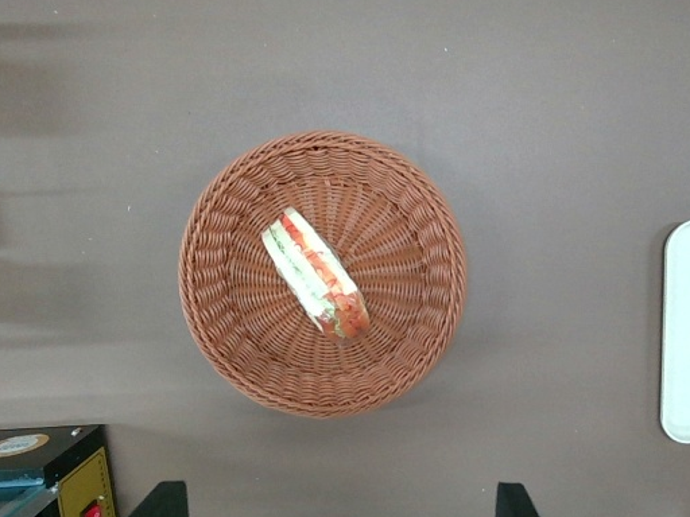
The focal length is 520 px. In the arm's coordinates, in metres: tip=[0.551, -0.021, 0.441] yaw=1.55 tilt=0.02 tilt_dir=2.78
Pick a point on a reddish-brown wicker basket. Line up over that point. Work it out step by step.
Reddish-brown wicker basket: at (368, 201)
Going straight down, the gripper lands at: (368, 323)
Offset right in the picture ≈ 0.001 m
Offset up in the picture ≈ 0.125 m
Picture right, in the arm's axes = (cos(yaw), sin(yaw)) = (cos(1.55), sin(1.55)) = (0.021, 1.000)
Picture up, in the arm's axes = (-sin(yaw), cos(yaw)) = (-1.000, 0.021)
Move = offset right * picture right + offset up * picture up = 0.001 * (0.021, 1.000) + 0.125 * (-1.000, 0.021) = (-0.125, 0.004) m
New position = tip + move = (0.551, -0.021) + (-0.125, 0.004) = (0.426, -0.017) m
Length of the move = sqrt((-0.125)^2 + 0.004^2) = 0.125 m
Lined up before the move (within 0.02 m)? 0.125 >= 0.02, so no
